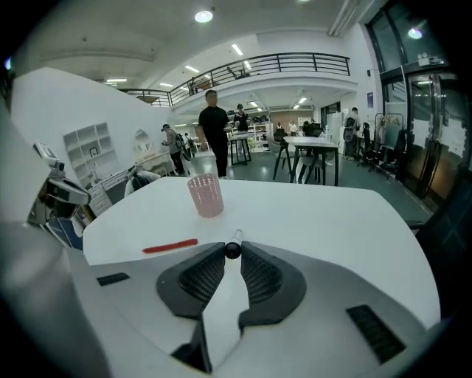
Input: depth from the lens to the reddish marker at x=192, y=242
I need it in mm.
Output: The depth is 227 mm.
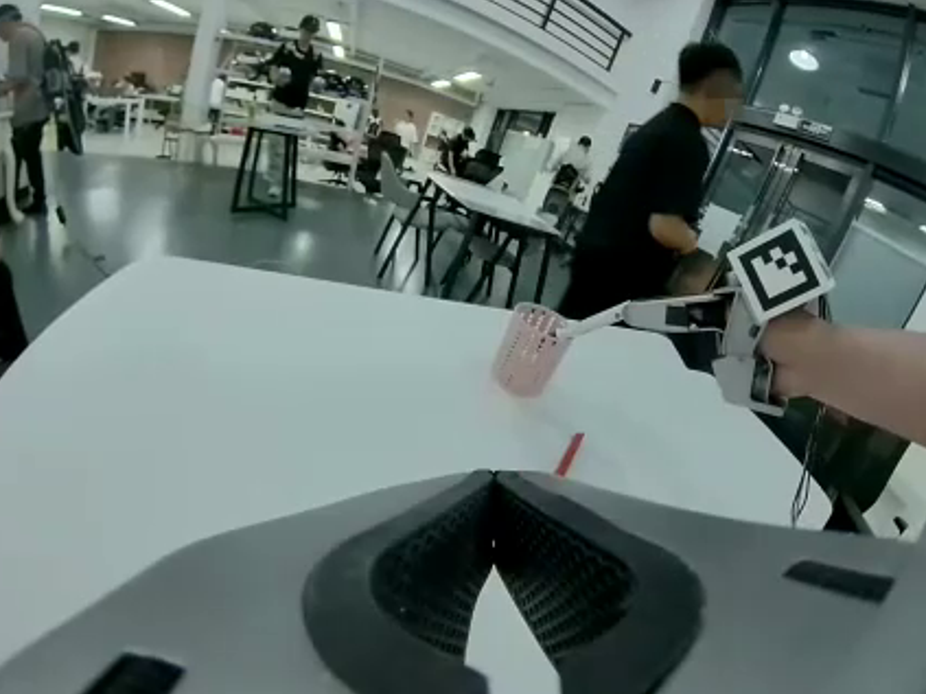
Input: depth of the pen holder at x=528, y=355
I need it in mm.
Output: The depth is 422 mm.
